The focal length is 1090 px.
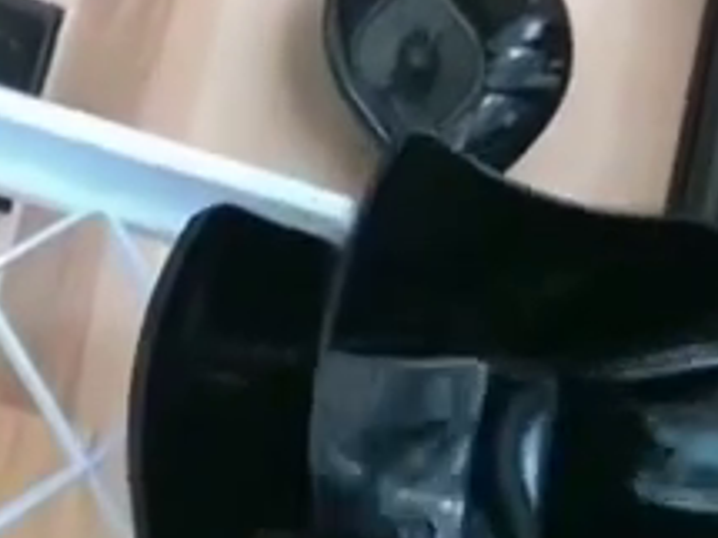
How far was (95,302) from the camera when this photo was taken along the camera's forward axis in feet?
1.050

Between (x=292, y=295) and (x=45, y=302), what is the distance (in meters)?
0.194

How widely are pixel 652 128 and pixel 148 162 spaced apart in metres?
0.287

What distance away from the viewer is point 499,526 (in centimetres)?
13.0

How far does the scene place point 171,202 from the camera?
0.602 feet

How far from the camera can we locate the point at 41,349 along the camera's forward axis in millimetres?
311

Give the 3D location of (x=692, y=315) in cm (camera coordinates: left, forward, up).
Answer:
(-4.1, 14.1, -0.6)

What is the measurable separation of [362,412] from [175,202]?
7.1cm

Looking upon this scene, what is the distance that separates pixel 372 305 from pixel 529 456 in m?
0.027

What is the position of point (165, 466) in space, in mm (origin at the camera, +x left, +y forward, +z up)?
(23, 126, -23)

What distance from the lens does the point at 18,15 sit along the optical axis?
12.28 inches

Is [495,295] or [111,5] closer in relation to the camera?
[495,295]

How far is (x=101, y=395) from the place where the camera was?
0.318 meters

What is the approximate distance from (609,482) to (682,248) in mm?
30

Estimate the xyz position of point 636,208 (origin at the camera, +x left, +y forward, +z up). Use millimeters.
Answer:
(-100, 419, 21)

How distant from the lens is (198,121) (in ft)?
1.118

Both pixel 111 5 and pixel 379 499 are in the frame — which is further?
pixel 111 5

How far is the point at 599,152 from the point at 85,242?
0.635ft

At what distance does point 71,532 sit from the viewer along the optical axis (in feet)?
1.017

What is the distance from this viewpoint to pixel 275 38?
0.356 m
